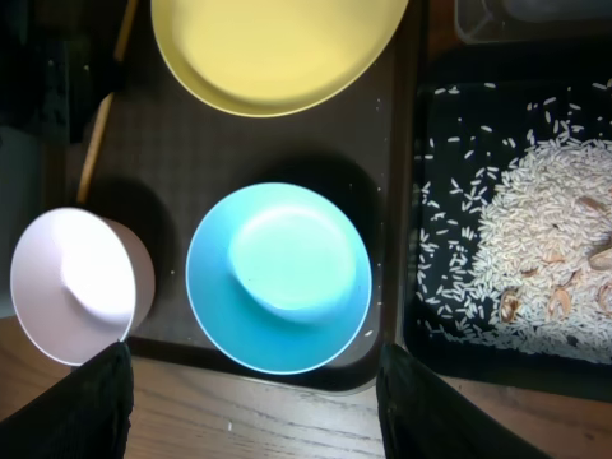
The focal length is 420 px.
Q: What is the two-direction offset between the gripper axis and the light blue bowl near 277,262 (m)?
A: Right by 0.018 metres / down by 0.076 metres
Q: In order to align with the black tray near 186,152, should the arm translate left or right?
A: Left
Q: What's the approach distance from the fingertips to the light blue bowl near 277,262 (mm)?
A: 190 millimetres
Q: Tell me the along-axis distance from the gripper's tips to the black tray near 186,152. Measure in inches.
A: 9.8 inches
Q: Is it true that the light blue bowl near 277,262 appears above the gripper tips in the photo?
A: Yes
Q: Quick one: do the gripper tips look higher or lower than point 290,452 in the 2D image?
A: Higher
